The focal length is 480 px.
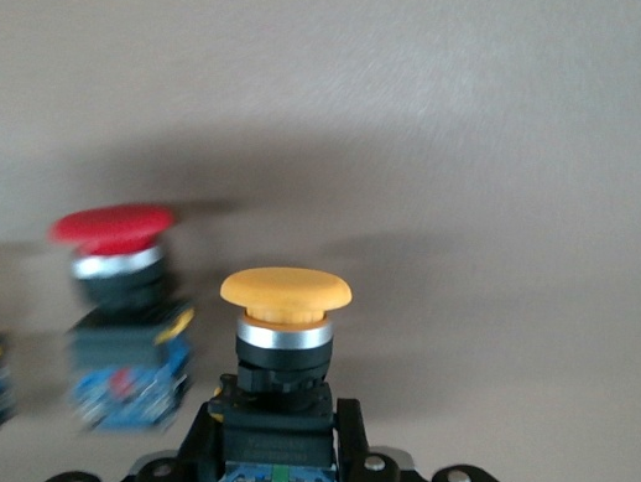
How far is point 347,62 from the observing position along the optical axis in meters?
0.174

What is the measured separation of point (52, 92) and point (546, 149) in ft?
0.606

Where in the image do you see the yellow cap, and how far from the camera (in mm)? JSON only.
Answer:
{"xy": [283, 294], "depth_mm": 139}

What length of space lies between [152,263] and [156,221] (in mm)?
15

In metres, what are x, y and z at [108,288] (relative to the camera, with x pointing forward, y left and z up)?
(0.164, 0.074, -0.016)

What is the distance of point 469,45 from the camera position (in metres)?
0.172

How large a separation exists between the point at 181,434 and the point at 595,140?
0.205 metres

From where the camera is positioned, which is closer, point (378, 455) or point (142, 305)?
point (378, 455)

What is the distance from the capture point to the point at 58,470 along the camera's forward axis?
8.23 inches

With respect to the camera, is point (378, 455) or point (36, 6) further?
point (36, 6)

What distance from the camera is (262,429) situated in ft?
0.455

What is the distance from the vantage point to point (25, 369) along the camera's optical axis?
0.199 metres

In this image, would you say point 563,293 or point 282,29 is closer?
point 282,29

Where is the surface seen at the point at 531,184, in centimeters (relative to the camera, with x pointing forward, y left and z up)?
(18.3, -8.0, 2.2)

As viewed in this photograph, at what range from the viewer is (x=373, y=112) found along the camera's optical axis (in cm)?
17.7

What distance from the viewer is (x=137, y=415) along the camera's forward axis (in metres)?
0.174

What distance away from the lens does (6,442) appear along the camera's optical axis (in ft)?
0.676

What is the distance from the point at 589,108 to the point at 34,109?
206mm
